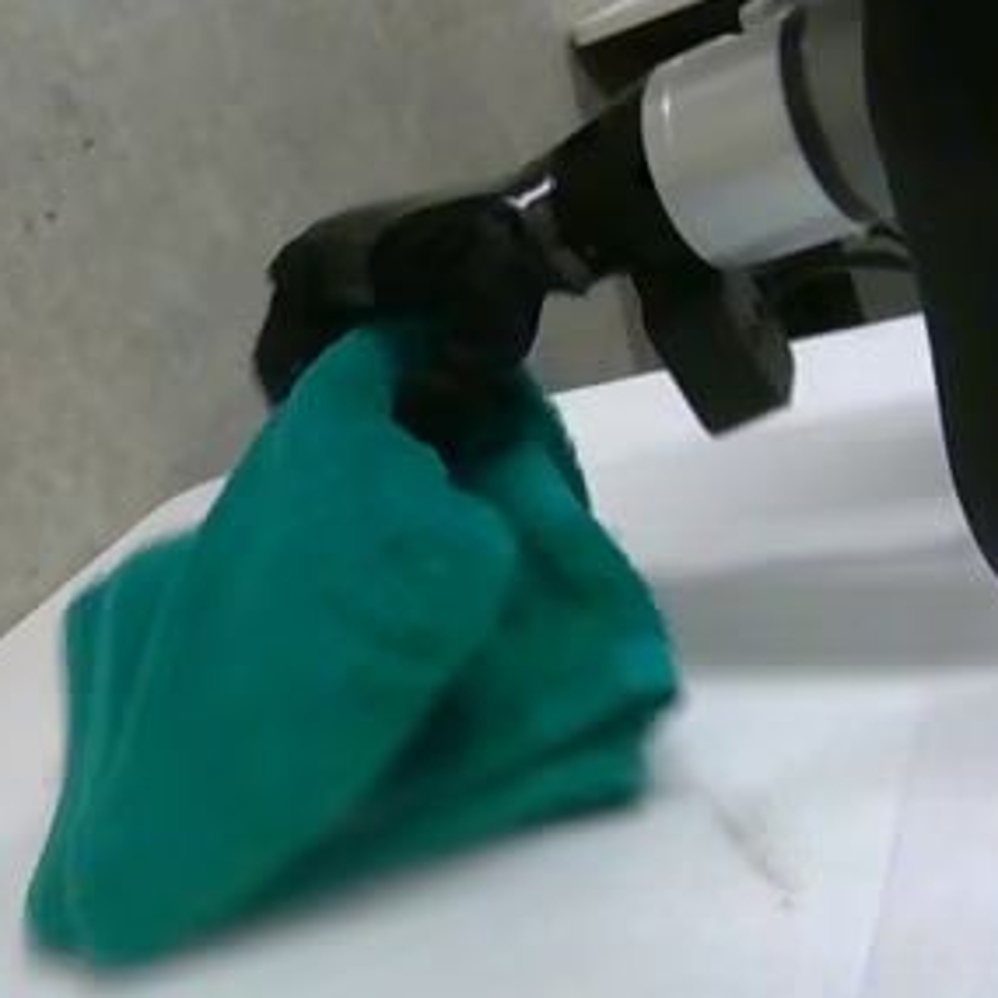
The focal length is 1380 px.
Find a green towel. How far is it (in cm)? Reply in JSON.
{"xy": [400, 660], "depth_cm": 38.4}
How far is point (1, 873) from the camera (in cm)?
52.5
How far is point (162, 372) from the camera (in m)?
0.98
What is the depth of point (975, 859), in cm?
33.1
